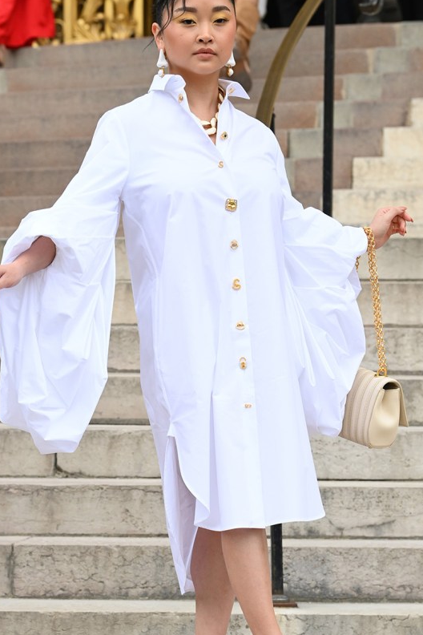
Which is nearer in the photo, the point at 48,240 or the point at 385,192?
the point at 48,240

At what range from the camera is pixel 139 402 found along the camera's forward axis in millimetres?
10372

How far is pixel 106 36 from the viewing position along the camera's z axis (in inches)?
775

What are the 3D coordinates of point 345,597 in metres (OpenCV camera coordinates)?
(0.42, 0.88, 8.61)

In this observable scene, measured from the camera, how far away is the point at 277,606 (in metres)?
8.38

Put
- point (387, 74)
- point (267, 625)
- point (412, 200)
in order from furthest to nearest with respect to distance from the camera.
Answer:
1. point (387, 74)
2. point (412, 200)
3. point (267, 625)

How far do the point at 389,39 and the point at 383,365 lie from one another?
9.64 m

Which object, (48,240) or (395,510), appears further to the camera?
(395,510)

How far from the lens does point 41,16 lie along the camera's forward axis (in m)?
18.5

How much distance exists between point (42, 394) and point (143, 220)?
0.51m

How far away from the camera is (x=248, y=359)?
6.62 meters

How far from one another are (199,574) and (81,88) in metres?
10.2

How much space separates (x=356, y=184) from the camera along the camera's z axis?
13771mm

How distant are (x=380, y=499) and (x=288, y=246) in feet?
7.13

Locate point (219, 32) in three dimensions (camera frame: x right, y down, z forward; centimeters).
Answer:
(2, -71, 680)

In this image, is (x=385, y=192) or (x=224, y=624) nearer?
(x=224, y=624)

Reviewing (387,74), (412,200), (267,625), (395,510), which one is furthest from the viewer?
(387,74)

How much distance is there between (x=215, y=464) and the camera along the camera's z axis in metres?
6.62

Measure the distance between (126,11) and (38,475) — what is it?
10.2 m

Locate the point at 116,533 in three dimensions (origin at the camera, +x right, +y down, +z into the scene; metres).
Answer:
(-0.32, 0.73, 9.24)

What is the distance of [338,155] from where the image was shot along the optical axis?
14.2m

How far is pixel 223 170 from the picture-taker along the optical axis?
6.72m

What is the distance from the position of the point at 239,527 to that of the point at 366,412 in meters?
0.58
